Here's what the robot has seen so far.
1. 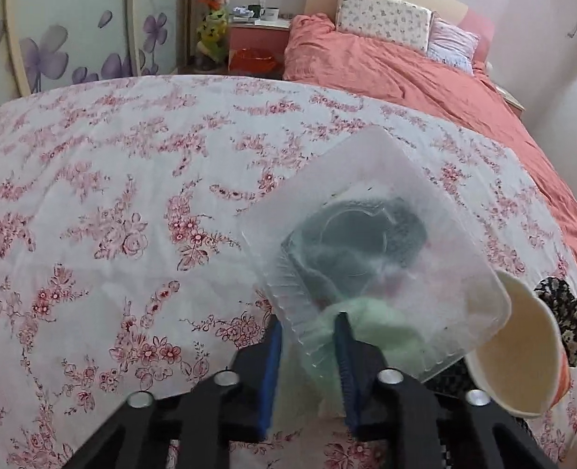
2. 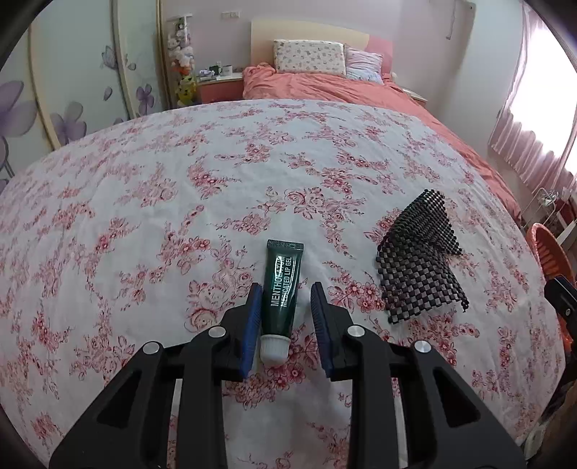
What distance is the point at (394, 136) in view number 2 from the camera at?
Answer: 0.299 metres
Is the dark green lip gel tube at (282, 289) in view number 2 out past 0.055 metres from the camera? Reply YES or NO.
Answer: YES
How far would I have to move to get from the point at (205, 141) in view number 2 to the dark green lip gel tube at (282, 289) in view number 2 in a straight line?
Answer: 0.216 metres
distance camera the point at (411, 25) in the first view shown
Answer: 1.515 metres
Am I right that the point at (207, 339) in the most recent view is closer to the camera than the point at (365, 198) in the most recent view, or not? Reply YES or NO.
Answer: YES
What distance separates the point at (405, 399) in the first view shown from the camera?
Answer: 0.062 metres
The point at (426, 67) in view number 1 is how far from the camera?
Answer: 1.420 metres
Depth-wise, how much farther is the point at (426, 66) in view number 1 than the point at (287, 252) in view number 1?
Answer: 1.285 metres
